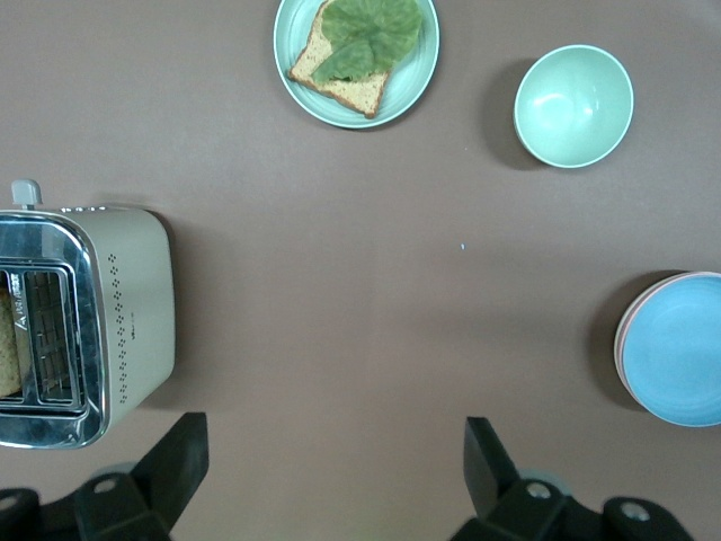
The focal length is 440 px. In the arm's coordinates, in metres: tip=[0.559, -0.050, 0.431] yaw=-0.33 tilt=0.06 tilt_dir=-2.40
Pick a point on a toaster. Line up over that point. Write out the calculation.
Toaster: at (88, 309)
Going straight down, the gripper lands at: (366, 276)
Offset right in the picture ≈ -0.272 m
Offset up in the picture ≈ -0.004 m
Picture right, in the arm's axes = (cos(yaw), sin(yaw)) = (cos(-0.33), sin(-0.33)) = (0.946, -0.324)
Picture up, in the arm's axes = (-sin(yaw), cos(yaw)) = (0.324, 0.946)
Move = offset right × picture right + offset up × picture up = -0.272 × (0.946, -0.324) + (-0.004) × (0.324, 0.946) = (-0.259, 0.084) m
New position = tip + move = (0.559, -0.050) + (-0.259, 0.084) = (0.300, 0.034) m
Distance to move = √((-0.259)² + 0.084²) = 0.272 m
Lined up to begin with (within 0.02 m)? 0.272 ≥ 0.02, so no
